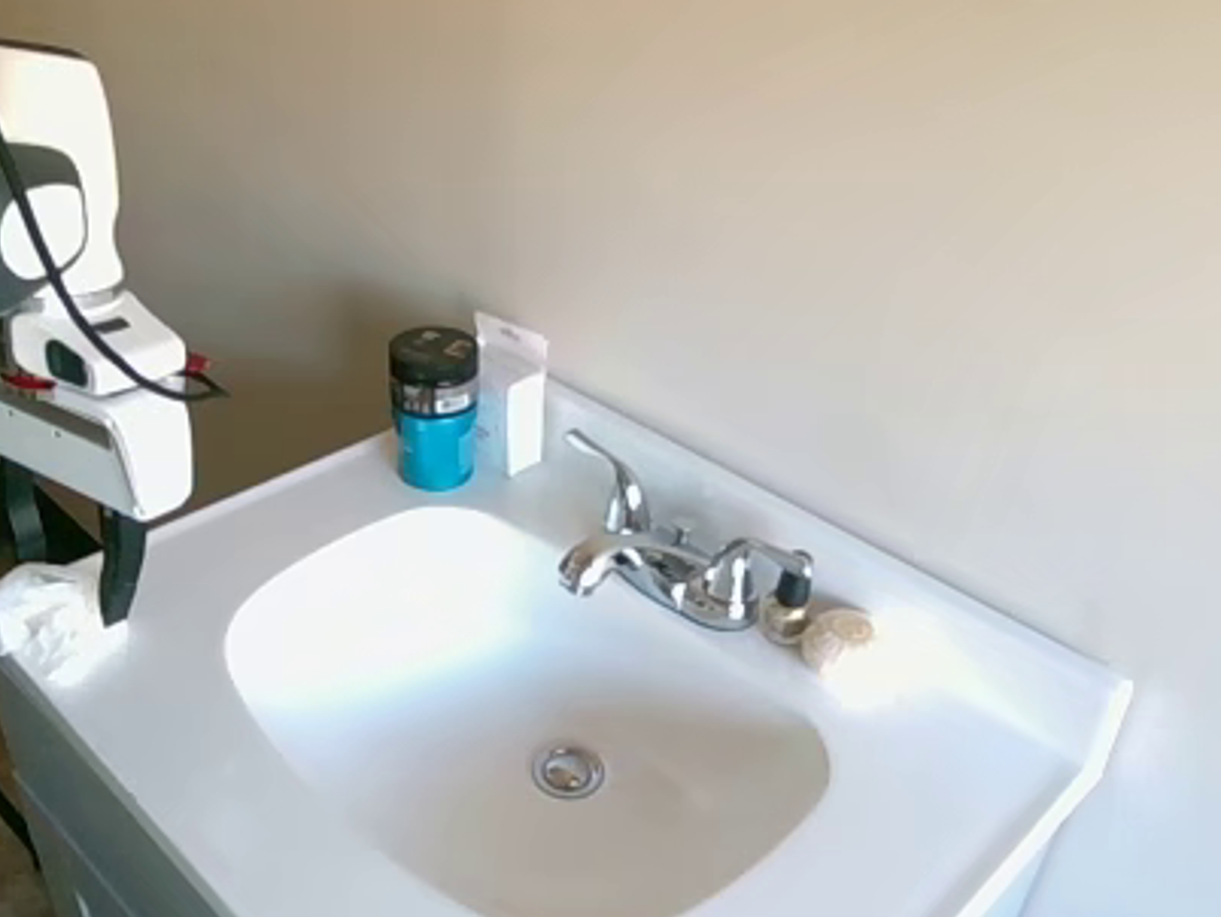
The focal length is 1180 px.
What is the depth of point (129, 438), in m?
0.67
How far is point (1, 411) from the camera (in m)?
0.74
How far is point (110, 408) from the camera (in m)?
0.66
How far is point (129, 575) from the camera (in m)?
0.76
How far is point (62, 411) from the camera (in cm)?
70.5
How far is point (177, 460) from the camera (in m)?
0.70
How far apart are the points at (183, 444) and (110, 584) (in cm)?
11.5
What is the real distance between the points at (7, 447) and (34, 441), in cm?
3.2
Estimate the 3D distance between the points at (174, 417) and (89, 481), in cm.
7.0
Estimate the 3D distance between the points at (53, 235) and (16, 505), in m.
0.24
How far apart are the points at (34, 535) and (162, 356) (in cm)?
20.2
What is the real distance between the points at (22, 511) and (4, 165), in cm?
28.7
